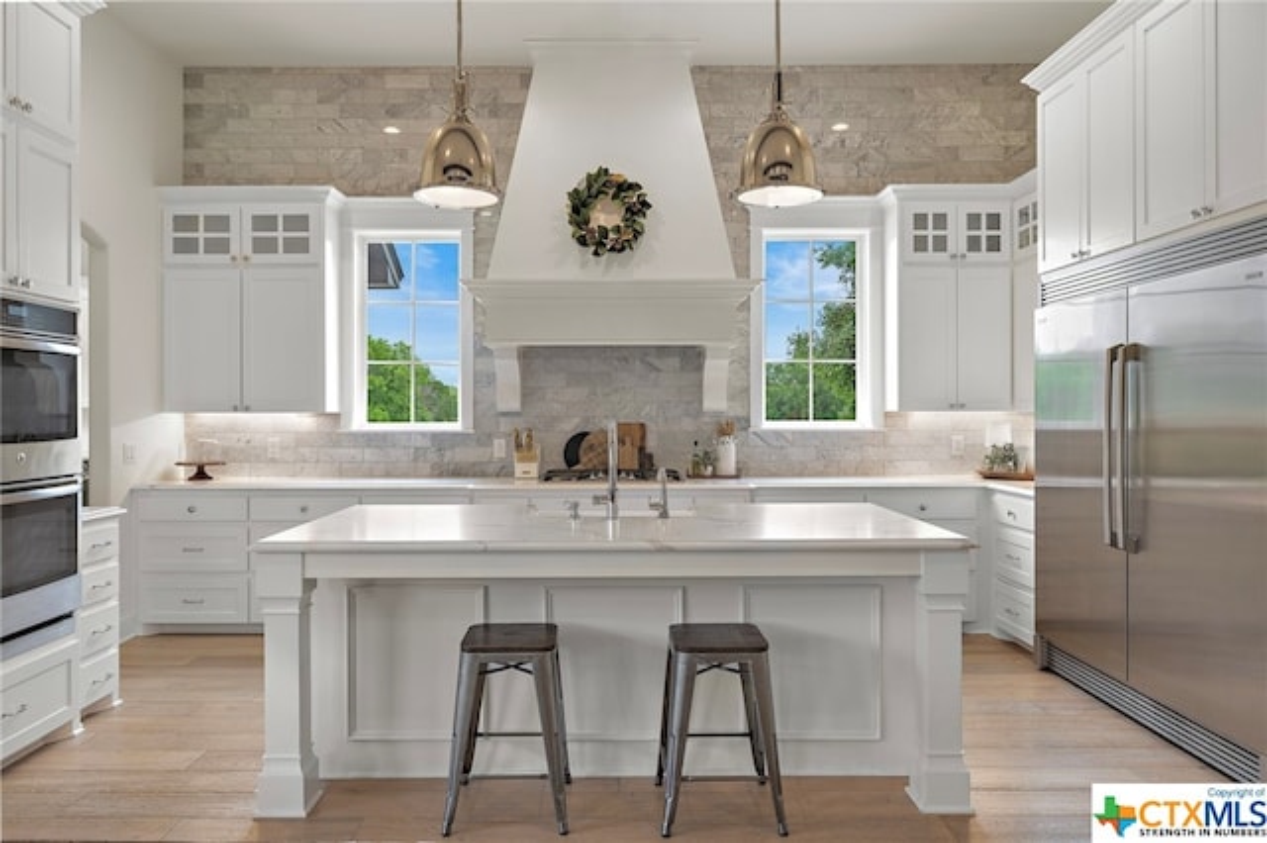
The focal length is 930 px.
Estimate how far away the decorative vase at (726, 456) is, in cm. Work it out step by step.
Edge pixels: (726, 435), (726, 477)
Actual size ~ 25.8 cm
Size in pixels = 477 - 435 = 42 px
Distance from the camera = focal length * actual size / size in pixels = 930 * 25.8 / 42 = 571.3 cm
